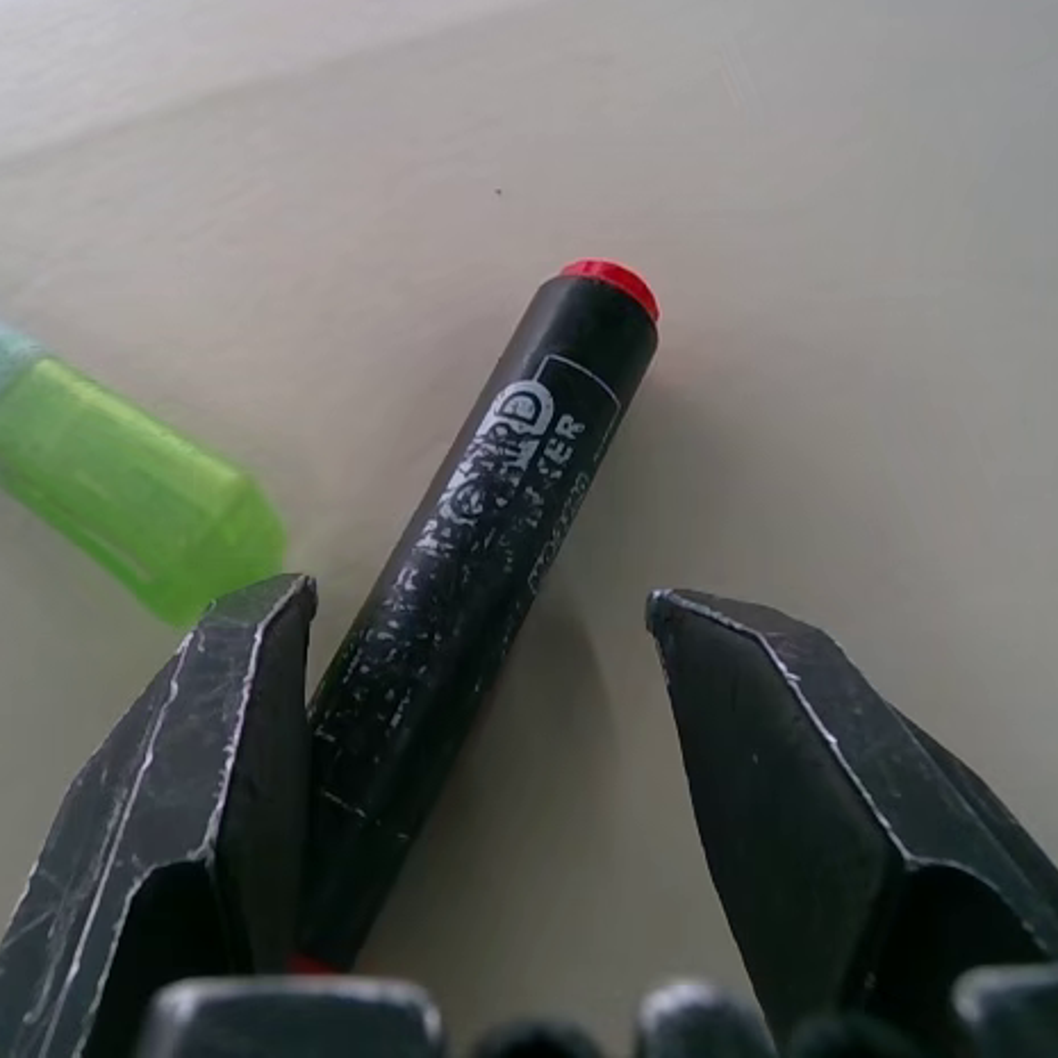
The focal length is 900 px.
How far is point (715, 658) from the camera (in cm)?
8.5
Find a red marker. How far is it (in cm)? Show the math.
Pixel: (474, 581)
Endpoints: (303, 891), (611, 274)
Span in pixels = sqrt((611 - 303)**2 + (891 - 274)**2) = 690 px
True span ~ 8.3 cm
Depth = focal length * true span / span in pixels = 900 * 8.3 / 690 = 10.8 cm
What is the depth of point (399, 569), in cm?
10.3
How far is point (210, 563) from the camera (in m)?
0.11
